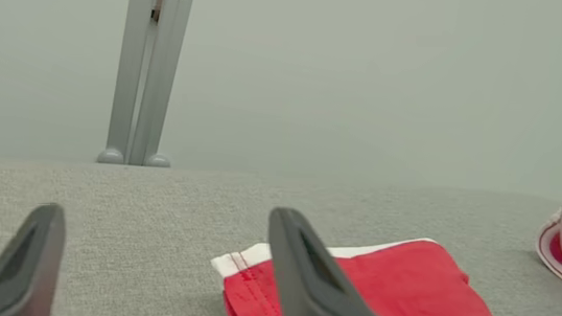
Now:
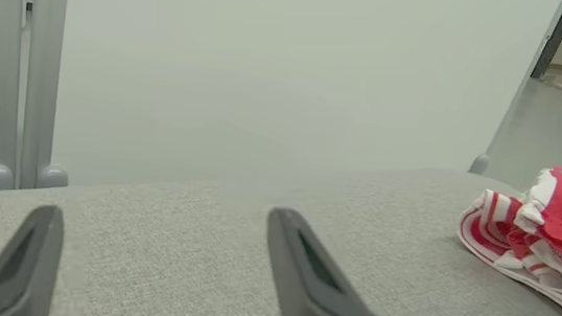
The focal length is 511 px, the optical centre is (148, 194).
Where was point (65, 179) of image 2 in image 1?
[167, 169]
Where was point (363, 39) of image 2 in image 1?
[466, 64]
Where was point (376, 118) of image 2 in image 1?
[473, 143]
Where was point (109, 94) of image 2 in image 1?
[216, 96]
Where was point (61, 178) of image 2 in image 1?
[164, 167]
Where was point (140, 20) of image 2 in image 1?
[252, 31]
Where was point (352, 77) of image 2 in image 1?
[452, 100]
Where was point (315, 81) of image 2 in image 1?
[414, 100]
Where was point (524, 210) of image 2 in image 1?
out of view
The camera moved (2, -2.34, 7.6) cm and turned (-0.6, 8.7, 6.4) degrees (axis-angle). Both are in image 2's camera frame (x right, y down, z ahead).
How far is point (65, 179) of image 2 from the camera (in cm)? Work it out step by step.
Match in image 1: (167, 169)
Lens distortion: small
Without the rotation = (167, 169) rotated by (0.6, -8.7, -6.4) degrees = (86, 166)
Disparity in x = 86 - 65 = 21 px
Pixels from centre = 86 - 148 = -62 px
Depth = (focal length * move right - pixels from centre * move ahead) / disparity = (511 * 2 - (-62) * 7.6) / 21 = (1022 - (-471.2)) / 21 = 1493.2 / 21 = 71.1 cm
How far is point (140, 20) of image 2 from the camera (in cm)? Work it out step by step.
Match in image 1: (252, 31)
Lens distortion: small
Without the rotation = (252, 31) rotated by (0.6, -8.7, -6.4) degrees = (155, 22)
Disparity in x = 155 - 140 = 15 px
Pixels from centre = 155 - 148 = 7 px
Depth = (focal length * move right - pixels from centre * move ahead) / disparity = (511 * 2 - 7 * 7.6) / 15 = (1022 - 53.2) / 15 = 968.8 / 15 = 64.6 cm
